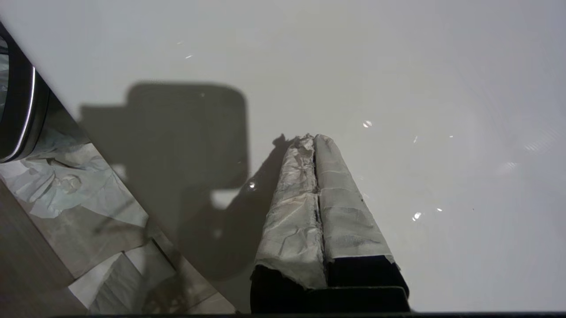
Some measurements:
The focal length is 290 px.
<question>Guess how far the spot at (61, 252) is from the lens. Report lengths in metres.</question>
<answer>It's roughly 0.627 metres from the lens.</answer>
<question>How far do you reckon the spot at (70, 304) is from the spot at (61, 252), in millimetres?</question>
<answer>roughly 115 millimetres</answer>
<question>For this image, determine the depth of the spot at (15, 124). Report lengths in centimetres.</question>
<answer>Roughly 32.4 centimetres from the viewpoint.</answer>
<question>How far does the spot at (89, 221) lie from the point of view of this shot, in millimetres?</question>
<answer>That's 633 millimetres.</answer>
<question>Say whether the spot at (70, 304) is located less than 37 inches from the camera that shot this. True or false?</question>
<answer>true</answer>
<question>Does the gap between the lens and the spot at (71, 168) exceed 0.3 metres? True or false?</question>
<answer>true</answer>
